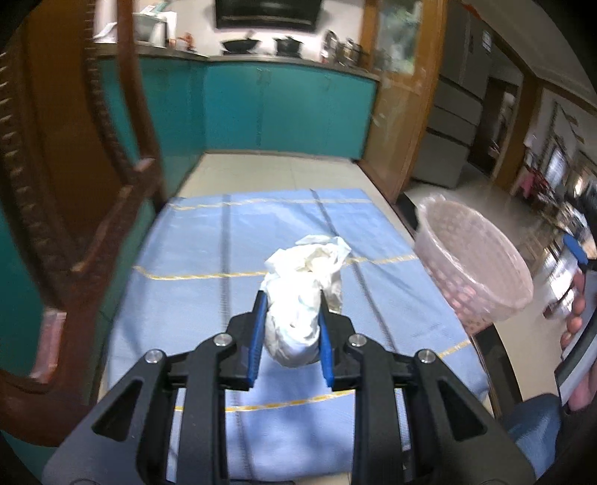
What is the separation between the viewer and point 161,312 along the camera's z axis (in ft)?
0.74

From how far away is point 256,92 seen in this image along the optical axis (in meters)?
1.43

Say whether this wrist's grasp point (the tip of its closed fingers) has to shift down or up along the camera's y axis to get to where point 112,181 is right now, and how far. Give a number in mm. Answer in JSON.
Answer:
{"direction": "up", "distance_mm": 114}

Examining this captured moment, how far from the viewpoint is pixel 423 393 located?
48mm

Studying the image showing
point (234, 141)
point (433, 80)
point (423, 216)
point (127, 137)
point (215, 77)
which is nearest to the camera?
point (423, 216)

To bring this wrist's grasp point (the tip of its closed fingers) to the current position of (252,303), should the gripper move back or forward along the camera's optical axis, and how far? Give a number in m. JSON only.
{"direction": "forward", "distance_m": 0.127}

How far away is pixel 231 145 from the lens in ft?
5.58

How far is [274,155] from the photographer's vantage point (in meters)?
1.80

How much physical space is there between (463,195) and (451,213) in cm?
191.3

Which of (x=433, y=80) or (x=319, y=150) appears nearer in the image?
(x=433, y=80)

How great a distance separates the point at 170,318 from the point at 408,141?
59.82 inches

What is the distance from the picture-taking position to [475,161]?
2.65 m

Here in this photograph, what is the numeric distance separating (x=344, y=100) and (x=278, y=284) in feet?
5.84

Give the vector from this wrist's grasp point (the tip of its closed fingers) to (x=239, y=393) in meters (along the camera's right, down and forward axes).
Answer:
(-0.047, 0.109, 0.048)

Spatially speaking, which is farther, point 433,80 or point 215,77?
point 215,77

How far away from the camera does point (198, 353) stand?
6.6 cm

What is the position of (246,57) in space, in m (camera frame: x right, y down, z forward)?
(-0.306, -1.300, 1.229)

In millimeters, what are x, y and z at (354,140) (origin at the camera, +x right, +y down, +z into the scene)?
(528, -814, 1681)

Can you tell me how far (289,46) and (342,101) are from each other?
0.65 meters

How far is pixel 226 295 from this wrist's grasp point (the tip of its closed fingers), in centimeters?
15.3

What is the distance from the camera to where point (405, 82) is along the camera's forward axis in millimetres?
1122

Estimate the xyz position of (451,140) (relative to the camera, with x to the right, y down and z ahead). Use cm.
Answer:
(132.6, -82.2, 140.3)

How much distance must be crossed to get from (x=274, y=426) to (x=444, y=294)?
0.941 feet

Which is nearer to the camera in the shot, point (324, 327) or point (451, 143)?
point (324, 327)

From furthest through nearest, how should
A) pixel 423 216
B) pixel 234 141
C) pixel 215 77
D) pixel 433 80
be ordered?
pixel 234 141 → pixel 215 77 → pixel 433 80 → pixel 423 216

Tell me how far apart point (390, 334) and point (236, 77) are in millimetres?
1780

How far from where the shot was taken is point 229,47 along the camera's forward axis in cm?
128.9
